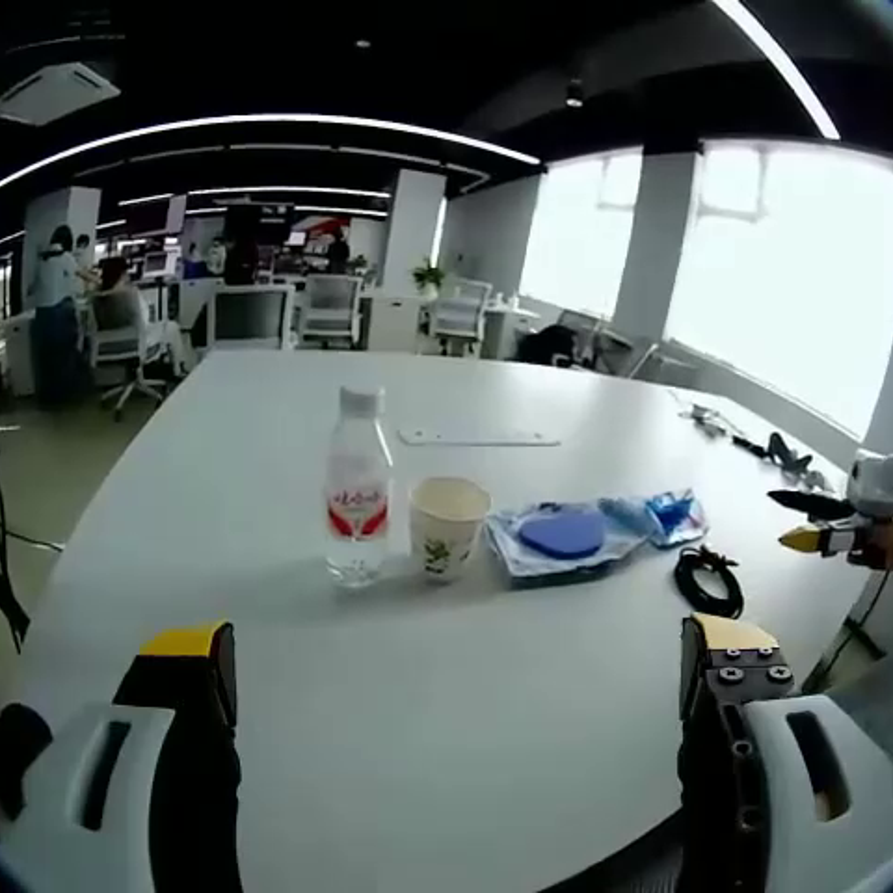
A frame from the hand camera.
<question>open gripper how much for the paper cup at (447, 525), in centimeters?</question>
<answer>around 6.0 centimeters</answer>
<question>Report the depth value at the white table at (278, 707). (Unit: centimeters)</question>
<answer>around 21.2 centimeters</answer>
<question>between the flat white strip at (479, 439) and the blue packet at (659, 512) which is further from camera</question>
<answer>the flat white strip</answer>
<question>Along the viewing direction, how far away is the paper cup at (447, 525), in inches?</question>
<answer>around 12.5 inches</answer>
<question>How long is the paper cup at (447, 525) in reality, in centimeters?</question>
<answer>around 9.3 centimeters</answer>
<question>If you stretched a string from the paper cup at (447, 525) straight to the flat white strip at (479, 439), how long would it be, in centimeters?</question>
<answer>around 36.5 centimeters</answer>
